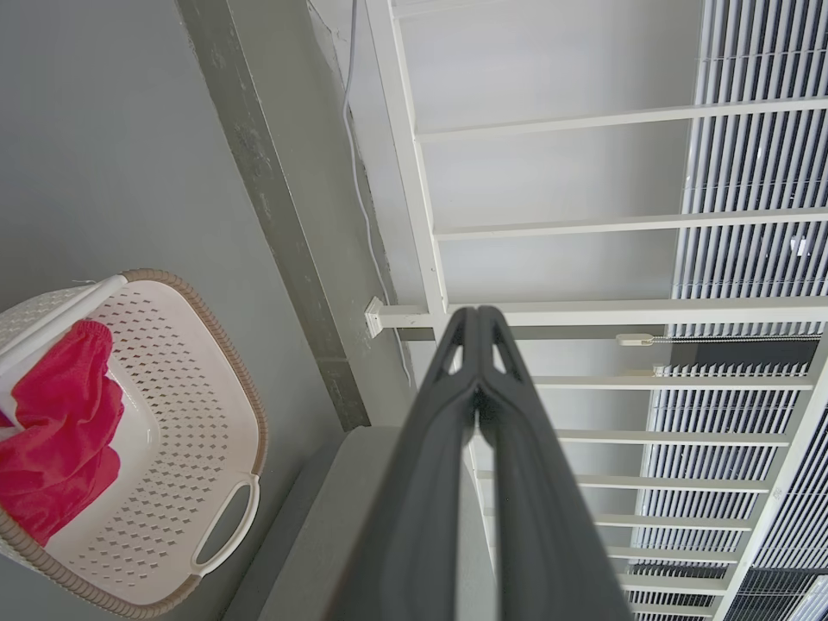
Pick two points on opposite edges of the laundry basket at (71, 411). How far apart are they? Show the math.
Real span ≈ 29.4 cm
Edge pixels: (2, 313), (195, 586)
Span in pixels = √((195 - 2)² + (586 - 313)²) = 334 px
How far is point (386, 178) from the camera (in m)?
1.05
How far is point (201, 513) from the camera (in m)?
0.45
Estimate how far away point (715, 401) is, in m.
1.09
